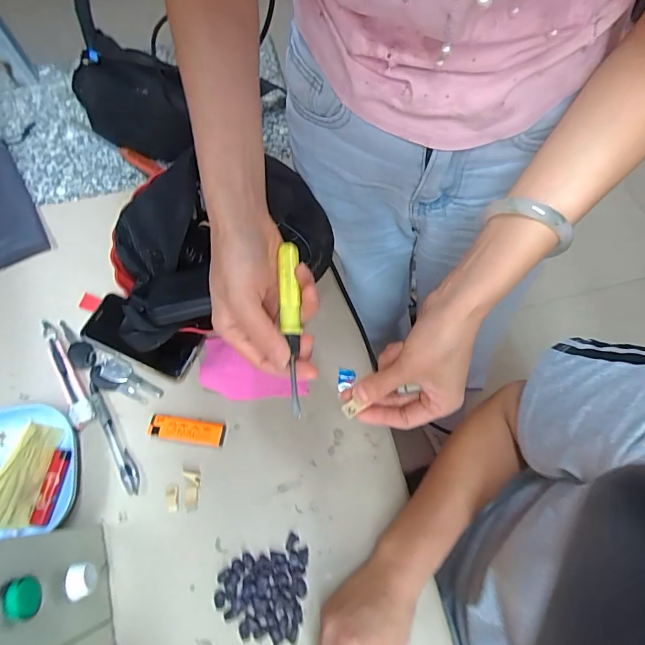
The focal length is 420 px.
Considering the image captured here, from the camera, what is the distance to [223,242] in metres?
0.30

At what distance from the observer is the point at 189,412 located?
0.48m

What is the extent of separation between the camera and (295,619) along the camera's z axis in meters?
0.40

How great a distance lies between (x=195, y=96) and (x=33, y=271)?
405mm

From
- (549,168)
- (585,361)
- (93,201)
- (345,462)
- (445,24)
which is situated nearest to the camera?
(445,24)

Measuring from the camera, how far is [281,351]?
0.31m

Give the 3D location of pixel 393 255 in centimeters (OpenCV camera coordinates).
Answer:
(9.8, -9.2, 58.4)

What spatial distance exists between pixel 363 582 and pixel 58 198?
619mm

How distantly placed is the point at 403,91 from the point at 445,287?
0.16 meters

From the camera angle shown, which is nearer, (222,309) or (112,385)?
(222,309)

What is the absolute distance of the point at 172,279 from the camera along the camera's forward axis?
1.626 feet

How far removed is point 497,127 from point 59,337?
0.52m

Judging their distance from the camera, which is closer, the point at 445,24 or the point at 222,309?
the point at 445,24

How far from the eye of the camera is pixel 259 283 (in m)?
0.31

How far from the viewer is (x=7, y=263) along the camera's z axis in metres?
0.57

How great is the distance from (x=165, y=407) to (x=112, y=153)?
0.40m

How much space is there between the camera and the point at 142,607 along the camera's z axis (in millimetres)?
413

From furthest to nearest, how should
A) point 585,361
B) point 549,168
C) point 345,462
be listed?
1. point 345,462
2. point 585,361
3. point 549,168

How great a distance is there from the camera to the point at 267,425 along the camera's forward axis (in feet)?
1.57

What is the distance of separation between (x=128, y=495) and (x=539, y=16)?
54.2 cm

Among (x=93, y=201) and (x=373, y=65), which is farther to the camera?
(x=93, y=201)

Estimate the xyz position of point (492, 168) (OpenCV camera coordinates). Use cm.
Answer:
(15.4, -13.9, 38.2)

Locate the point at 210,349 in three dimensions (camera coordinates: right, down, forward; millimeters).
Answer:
(-132, 32, 506)
